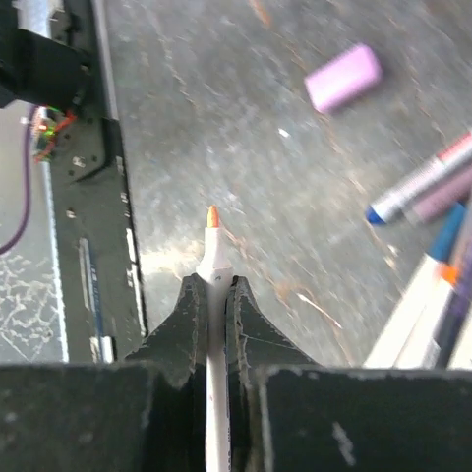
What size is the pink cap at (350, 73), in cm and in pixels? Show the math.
Physical span ~ 4.1 cm
Opposite edges: (311, 98), (376, 58)
Span in pixels = sqrt((376 - 311)**2 + (98 - 58)**2) = 76 px
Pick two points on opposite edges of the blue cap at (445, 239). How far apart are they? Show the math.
Physical span ~ 2.9 cm
Opposite edges: (435, 258), (465, 207)
Span in pixels = sqrt((465 - 435)**2 + (258 - 207)**2) = 59 px
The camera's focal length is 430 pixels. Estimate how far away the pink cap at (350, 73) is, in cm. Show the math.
Depth = focal length * physical span / span in pixels = 430 * 4.1 / 76 = 23.2 cm
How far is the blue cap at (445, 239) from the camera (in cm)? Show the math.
Depth = focal length * physical span / span in pixels = 430 * 2.9 / 59 = 21.1 cm
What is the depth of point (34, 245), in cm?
47.5
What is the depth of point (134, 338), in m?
0.372
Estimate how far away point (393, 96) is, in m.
0.242
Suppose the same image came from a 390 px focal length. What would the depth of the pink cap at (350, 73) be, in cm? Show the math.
Depth = focal length * physical span / span in pixels = 390 * 4.1 / 76 = 21.0 cm
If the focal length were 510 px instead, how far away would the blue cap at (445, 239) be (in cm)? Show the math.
Depth = focal length * physical span / span in pixels = 510 * 2.9 / 59 = 25.1 cm
